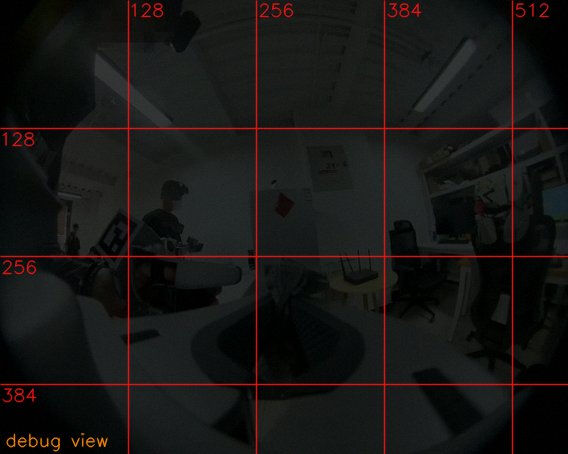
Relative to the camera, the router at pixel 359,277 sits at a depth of 906 millimeters.
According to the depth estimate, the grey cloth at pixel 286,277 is 97 millimeters from the camera.
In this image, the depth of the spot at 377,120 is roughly 1715 millimeters.
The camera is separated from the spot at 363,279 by 886 millimeters.
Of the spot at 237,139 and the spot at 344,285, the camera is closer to the spot at 344,285.
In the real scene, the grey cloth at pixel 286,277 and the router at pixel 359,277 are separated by 1059 millimeters, point to point.
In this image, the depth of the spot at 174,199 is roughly 990 millimeters.
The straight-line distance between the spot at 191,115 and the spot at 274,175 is 1523 millimeters.
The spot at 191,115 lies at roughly 1343 millimeters from the camera.
